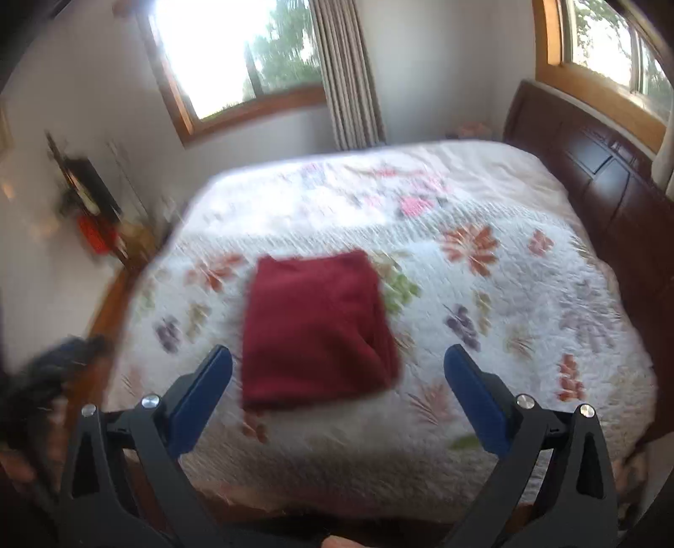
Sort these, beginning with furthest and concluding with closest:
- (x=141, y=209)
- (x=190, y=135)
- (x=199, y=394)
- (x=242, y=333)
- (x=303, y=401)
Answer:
(x=141, y=209) → (x=190, y=135) → (x=242, y=333) → (x=303, y=401) → (x=199, y=394)

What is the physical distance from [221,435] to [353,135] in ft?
6.241

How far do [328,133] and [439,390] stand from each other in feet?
6.425

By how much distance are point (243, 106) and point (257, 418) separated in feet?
7.298

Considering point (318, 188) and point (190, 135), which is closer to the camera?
point (318, 188)

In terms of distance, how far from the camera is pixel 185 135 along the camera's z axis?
5.764 ft

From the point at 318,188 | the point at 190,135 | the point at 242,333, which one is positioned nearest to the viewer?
the point at 242,333

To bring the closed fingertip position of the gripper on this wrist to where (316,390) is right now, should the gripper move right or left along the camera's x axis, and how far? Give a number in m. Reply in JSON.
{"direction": "left", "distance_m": 0.034}

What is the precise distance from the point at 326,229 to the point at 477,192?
62.1 centimetres

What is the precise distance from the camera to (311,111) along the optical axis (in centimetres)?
167.5

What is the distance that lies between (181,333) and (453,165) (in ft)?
3.979

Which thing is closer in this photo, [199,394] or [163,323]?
[199,394]

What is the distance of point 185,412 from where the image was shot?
7.1cm

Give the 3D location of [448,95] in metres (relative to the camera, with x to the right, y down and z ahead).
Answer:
(0.809, -1.348, 1.446)

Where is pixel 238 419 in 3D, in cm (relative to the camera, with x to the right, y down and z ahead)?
(-17.7, 25.1, 38.1)

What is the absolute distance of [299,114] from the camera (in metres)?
1.692

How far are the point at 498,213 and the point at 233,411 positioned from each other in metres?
0.745

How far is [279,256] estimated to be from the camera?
62.5 centimetres

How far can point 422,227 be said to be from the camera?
2.106 ft

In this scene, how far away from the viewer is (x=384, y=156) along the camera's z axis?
1234mm

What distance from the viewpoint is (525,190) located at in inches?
31.29

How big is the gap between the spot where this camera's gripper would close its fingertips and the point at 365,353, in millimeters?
212

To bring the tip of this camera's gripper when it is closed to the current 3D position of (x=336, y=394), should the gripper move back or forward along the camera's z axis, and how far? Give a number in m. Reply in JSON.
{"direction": "forward", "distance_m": 0.213}

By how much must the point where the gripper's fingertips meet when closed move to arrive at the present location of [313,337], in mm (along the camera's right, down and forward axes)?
(-38, 52, 238)

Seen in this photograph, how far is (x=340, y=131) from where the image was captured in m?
1.678

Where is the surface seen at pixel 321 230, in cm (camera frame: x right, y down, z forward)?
(-6.8, -17.6, 97.7)

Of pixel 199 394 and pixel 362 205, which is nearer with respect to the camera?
pixel 199 394
